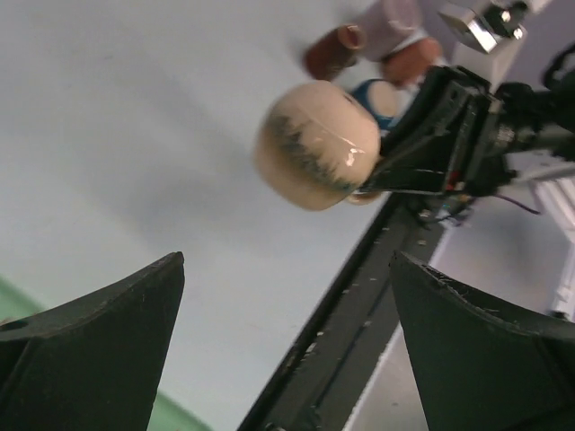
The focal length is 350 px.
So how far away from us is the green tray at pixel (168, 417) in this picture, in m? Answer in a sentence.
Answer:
The green tray at pixel (168, 417) has a depth from the camera of 0.400m.
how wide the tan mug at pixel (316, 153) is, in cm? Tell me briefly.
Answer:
The width of the tan mug at pixel (316, 153) is 9.9cm.
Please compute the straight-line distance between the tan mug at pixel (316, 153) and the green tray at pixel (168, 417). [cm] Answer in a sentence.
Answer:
Measured point to point, the tan mug at pixel (316, 153) and the green tray at pixel (168, 417) are 34.9cm apart.
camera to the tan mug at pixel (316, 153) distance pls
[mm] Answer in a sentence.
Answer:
In this image, the depth of the tan mug at pixel (316, 153) is roughly 262mm.
